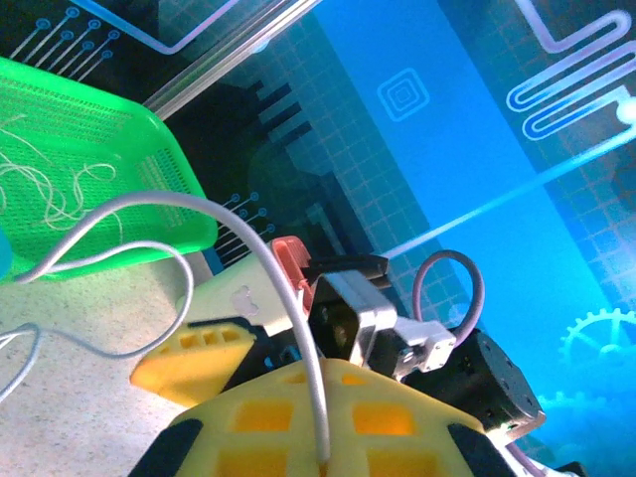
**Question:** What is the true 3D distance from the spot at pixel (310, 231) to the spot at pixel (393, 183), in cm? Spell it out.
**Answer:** Eighteen centimetres

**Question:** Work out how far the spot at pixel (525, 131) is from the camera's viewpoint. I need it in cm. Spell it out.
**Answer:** Sixty-three centimetres

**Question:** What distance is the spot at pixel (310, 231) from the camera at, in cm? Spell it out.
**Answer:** Seventy-six centimetres

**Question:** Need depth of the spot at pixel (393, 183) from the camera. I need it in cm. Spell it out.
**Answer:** Seventy-one centimetres

